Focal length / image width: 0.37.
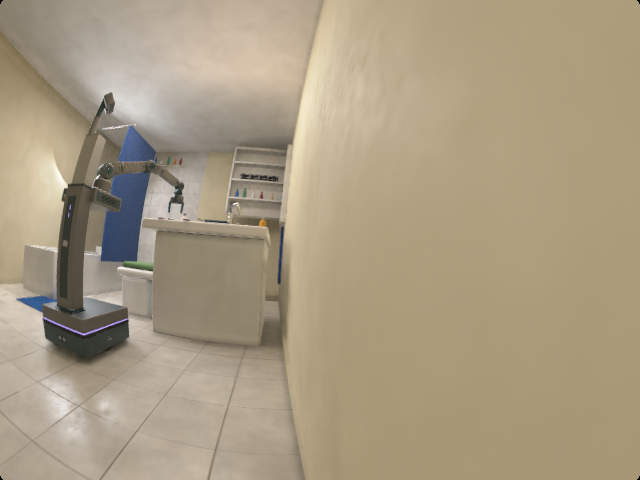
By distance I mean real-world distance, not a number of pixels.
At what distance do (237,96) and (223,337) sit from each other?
2.649 metres

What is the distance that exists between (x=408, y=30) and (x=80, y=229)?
158.4cm

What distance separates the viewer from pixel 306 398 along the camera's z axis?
0.535 metres

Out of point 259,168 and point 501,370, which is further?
point 259,168

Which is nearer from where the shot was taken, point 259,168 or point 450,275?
point 450,275

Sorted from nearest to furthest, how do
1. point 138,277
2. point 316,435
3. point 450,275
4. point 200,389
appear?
1. point 450,275
2. point 316,435
3. point 200,389
4. point 138,277

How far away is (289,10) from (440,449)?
91.38 inches

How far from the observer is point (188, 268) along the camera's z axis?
160.6cm

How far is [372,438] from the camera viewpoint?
6.67 inches

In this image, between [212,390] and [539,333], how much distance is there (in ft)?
4.089

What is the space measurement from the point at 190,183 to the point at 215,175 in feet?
1.640

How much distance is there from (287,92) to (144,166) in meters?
1.825

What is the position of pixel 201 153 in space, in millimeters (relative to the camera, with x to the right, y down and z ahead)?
(-2237, -1633, 3945)

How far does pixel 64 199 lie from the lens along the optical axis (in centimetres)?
85.4

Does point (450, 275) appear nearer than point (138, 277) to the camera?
Yes

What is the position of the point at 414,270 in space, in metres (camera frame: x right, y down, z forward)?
(0.066, 0.021, 0.157)

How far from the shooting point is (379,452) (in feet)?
0.493

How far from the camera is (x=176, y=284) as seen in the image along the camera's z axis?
5.164 ft

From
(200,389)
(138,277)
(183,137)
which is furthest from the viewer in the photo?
(183,137)

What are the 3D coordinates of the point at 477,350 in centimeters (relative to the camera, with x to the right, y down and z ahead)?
(7.6, 5.3, 8.9)

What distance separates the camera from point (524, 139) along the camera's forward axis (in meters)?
0.069

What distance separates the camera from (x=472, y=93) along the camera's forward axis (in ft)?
0.319

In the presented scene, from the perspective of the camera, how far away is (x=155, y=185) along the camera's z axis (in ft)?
12.197
